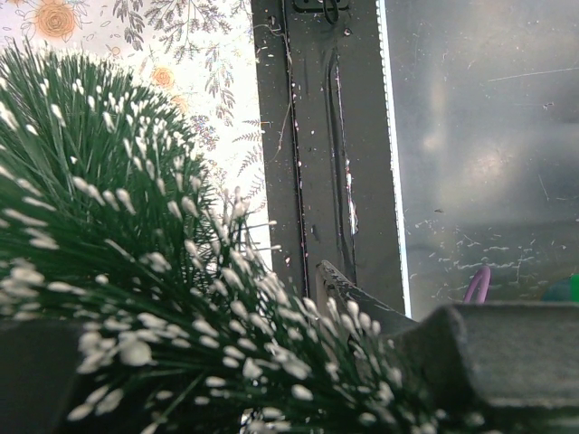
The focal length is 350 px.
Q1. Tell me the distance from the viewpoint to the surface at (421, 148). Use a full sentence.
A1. The surface at (421, 148) has a depth from the camera of 45.5 centimeters.

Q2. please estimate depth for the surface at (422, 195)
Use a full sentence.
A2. Along the camera's viewing axis, the surface at (422, 195) is 45.5 centimeters out.

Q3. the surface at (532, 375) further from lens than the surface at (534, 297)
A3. No

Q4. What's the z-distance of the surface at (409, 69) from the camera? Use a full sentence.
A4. The photo places the surface at (409, 69) at a depth of 45.6 centimeters.

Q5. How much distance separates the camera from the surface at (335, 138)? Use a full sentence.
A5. In this image, the depth of the surface at (335, 138) is roughly 44.5 centimeters.

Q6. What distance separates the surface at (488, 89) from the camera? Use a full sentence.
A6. Along the camera's viewing axis, the surface at (488, 89) is 46.4 centimeters out.

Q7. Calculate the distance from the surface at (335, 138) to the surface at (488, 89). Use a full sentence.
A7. distance from the surface at (335, 138) to the surface at (488, 89) is roughly 21.9 centimeters

